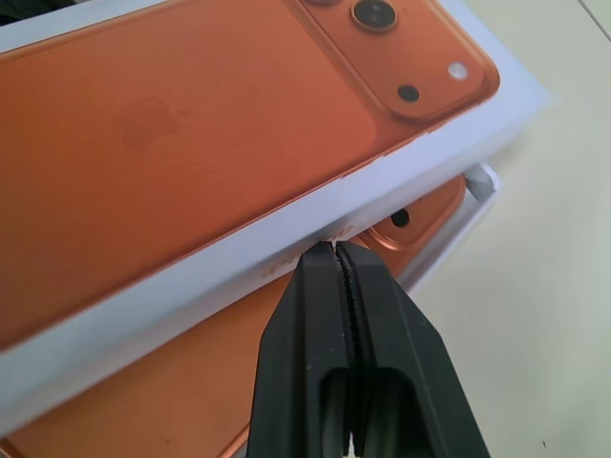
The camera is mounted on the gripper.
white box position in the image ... <479, 189>
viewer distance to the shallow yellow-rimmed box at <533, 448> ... no shallow yellow-rimmed box visible
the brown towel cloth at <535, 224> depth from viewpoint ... not in frame
